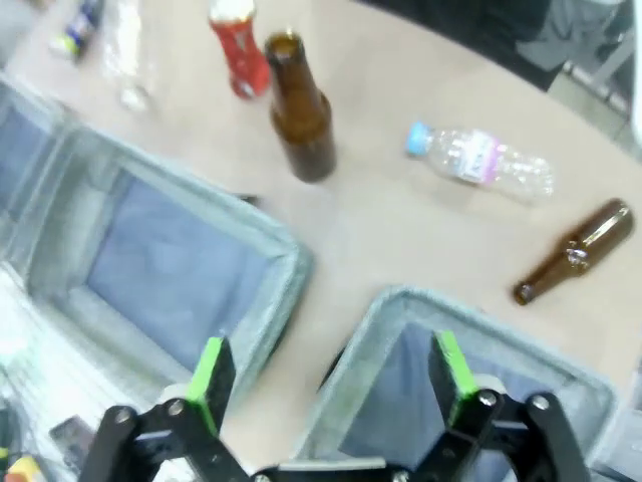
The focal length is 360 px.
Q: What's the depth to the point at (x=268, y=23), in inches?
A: 18 in
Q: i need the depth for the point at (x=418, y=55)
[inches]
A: 17 in
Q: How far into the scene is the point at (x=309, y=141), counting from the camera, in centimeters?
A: 32 cm
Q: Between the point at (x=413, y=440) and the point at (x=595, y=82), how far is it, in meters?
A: 1.97 m
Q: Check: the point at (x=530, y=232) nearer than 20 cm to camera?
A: No
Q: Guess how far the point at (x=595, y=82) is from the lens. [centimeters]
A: 135 cm
